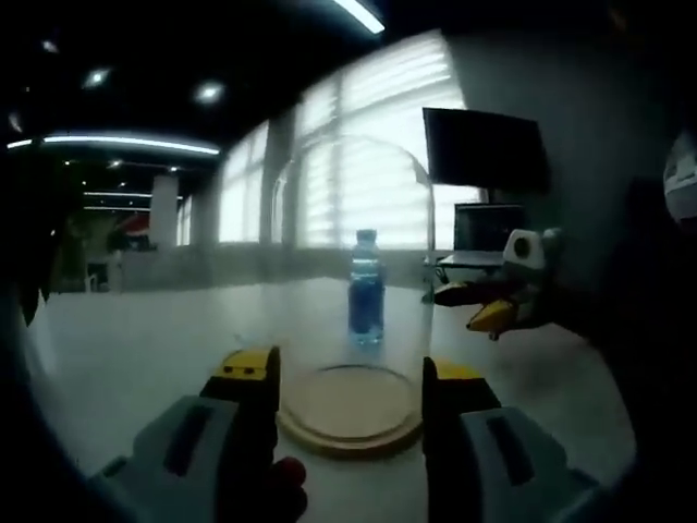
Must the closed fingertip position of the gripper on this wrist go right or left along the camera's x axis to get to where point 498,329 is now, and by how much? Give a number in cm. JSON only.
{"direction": "right", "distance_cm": 12.1}

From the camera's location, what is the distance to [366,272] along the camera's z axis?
0.396 metres

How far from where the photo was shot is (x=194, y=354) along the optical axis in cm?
30.3

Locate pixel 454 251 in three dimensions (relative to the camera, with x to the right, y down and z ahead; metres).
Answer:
(0.462, -0.017, 0.999)

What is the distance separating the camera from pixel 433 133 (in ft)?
2.827

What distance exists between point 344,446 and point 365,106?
2006 millimetres

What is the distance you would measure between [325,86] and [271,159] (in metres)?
1.051

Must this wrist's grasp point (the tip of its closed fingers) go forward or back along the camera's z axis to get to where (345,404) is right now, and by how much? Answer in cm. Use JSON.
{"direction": "forward", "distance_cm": 8.2}

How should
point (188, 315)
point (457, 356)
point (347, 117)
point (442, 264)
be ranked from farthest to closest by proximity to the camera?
point (347, 117) > point (442, 264) > point (188, 315) > point (457, 356)

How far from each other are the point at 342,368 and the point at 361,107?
192.1 cm

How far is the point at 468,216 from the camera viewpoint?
97.3 cm

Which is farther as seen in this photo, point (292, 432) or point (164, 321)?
point (164, 321)

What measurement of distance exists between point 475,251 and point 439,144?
50.3 centimetres

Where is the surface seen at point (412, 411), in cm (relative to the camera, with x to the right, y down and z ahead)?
(5.9, 16.1, 19.2)

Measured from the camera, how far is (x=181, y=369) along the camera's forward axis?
0.247m

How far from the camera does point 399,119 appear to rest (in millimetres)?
1429

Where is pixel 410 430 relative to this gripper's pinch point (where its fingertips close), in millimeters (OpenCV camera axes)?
(53, 112, 38)

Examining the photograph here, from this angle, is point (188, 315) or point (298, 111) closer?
point (188, 315)

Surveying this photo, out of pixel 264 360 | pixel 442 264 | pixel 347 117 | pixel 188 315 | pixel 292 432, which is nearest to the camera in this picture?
pixel 264 360

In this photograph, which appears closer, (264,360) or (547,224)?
(264,360)

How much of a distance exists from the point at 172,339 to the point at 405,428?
450 mm

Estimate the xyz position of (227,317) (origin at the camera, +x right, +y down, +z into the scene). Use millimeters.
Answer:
(-332, 163, 517)

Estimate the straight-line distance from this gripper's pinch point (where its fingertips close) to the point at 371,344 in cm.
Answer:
29.5

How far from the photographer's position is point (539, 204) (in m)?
0.883

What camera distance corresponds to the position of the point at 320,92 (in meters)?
1.912

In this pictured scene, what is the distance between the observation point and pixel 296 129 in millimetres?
2144

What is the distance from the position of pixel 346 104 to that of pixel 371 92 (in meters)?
0.267
